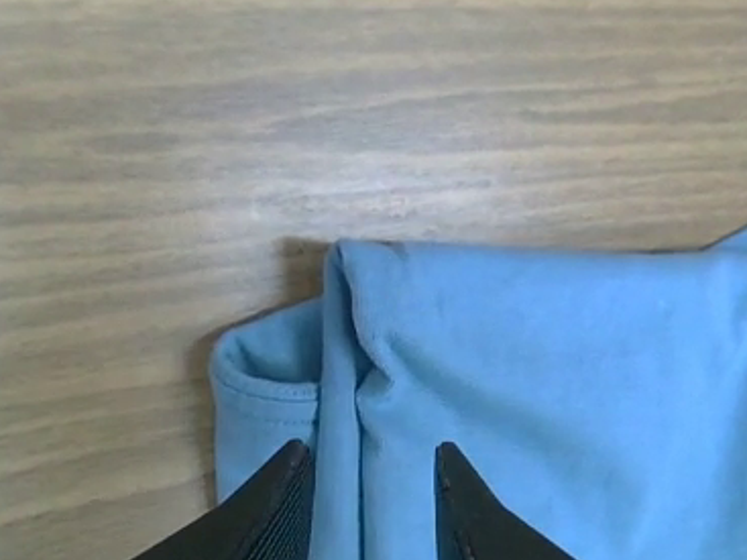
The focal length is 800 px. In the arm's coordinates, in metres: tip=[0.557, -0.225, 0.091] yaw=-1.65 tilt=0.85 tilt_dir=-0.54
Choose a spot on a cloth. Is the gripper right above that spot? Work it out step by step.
Cloth: pixel (725, 420)
Going straight down, the gripper lands at: (287, 412)
Error right in the image ≈ 0.139 m
Error up in the image ≈ -0.014 m
Image right, in the arm's axes = (cos(yaw), sin(yaw)) = (cos(-1.65), sin(-1.65)) = (-0.079, -0.997)
Image up, in the arm's axes = (-sin(yaw), cos(yaw)) = (0.997, -0.079)
Move = error right × image right + error up × image up = 0.139 × (-0.079, -0.997) + (-0.014) × (0.997, -0.079) = (-0.025, -0.137) m
New position = tip + move = (0.557, -0.225) + (-0.025, -0.137) = (0.532, -0.362) m
Distance to move = √((-0.025)² + (-0.137)²) = 0.139 m
Lined up (within 0.02 m)? 0.139 ≥ 0.02, so no
